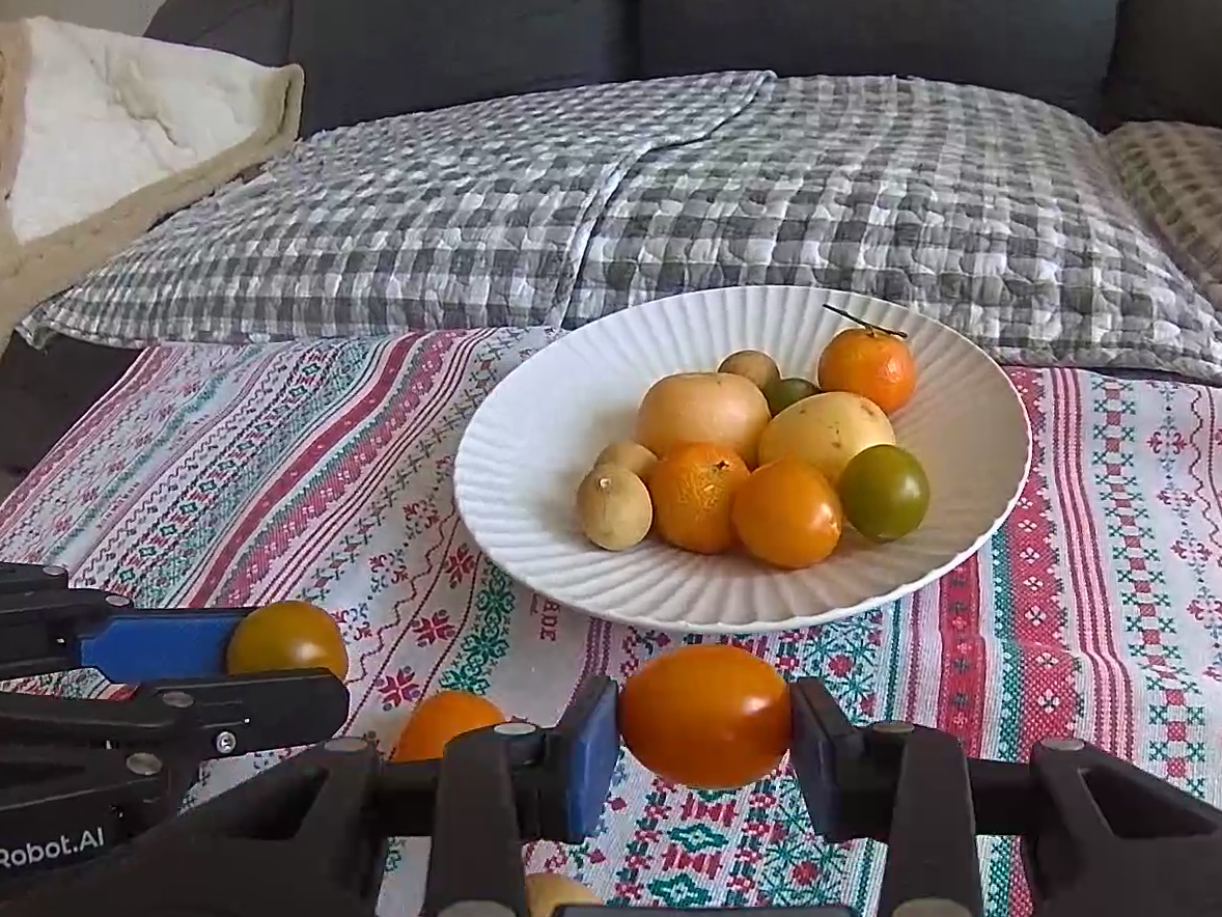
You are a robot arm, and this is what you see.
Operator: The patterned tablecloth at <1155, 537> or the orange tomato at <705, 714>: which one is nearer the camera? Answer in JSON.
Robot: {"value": "orange tomato"}
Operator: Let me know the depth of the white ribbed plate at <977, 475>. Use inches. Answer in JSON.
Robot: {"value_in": 9.9}
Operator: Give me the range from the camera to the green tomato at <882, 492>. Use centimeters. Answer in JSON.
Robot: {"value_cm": 23.4}
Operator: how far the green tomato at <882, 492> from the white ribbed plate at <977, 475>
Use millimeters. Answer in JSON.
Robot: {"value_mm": 43}
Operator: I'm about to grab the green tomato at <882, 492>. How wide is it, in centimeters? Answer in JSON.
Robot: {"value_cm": 2.9}
